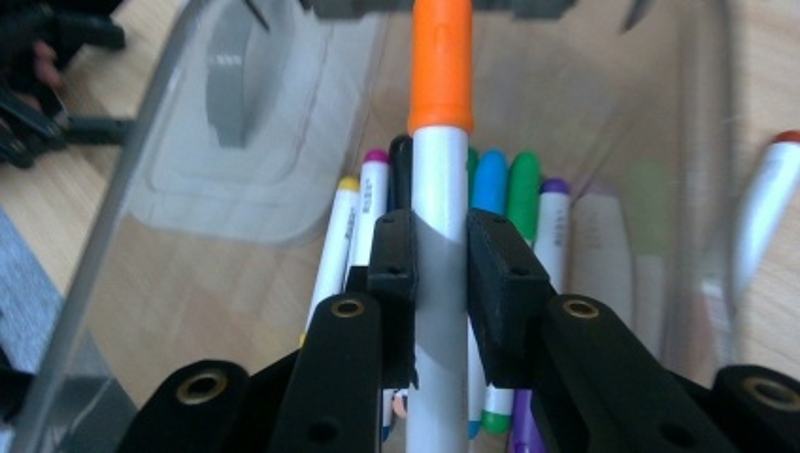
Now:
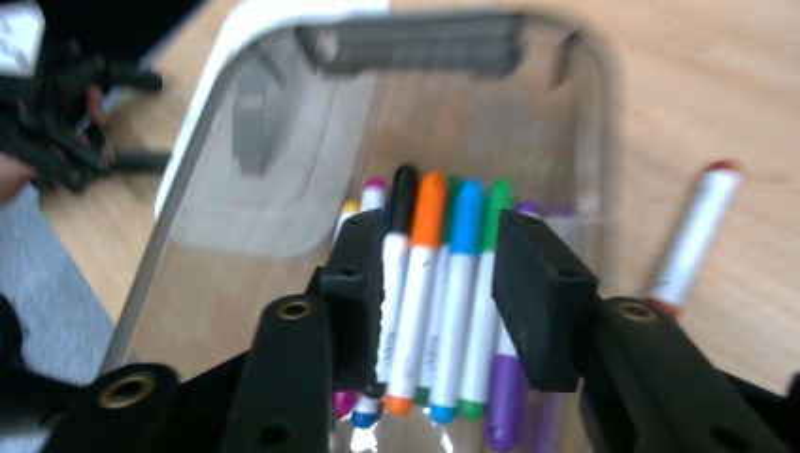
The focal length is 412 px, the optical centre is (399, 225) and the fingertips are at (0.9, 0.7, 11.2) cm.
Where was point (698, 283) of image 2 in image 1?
[758, 275]
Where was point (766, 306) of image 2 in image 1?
out of view
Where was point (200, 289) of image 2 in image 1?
[173, 275]
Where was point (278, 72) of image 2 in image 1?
[261, 16]
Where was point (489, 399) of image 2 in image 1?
[513, 411]
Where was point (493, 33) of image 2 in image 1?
out of view
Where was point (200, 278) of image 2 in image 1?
[172, 262]
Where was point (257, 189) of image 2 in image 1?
[238, 162]
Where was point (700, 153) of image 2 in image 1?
[761, 122]
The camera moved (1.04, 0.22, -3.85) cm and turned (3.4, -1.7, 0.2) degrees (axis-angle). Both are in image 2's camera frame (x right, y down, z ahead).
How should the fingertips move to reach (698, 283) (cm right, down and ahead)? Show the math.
Match in image 1: (758, 275)
Lens distortion: small
With the camera's turn undone = (758, 275) rotated by (-3.4, 1.7, -0.2) degrees = (784, 300)
Disparity in x = 784 - 698 = 86 px
Pixels from centre = 784 - 399 = 385 px
Depth = (focal length * move right - pixels from centre * move ahead) / disparity = (412 * 1.04 - 385 * (-3.85)) / 86 = (428.48 - (-1482.25)) / 86 = 1910.73 / 86 = 22.2 cm
Right of the camera: about 16.3 cm
Down from the camera: about 3.2 cm
Offset = (right, down, depth) - fingertips = (16.3, 3.2, 22.2) - (0.9, 0.7, 11.2) = (15.4, 2.5, 11.0) cm
Between the fingers? no
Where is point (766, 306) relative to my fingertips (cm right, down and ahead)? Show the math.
Match in image 1: out of view, so can't triangulate
Depth: about 20.8 cm
Right of the camera: about 18.8 cm
Down from the camera: about 4.1 cm
Offset = (right, down, depth) - fingertips = (18.8, 4.1, 20.8) - (0.9, 0.7, 11.2) = (17.9, 3.4, 9.6) cm
Between the fingers? no
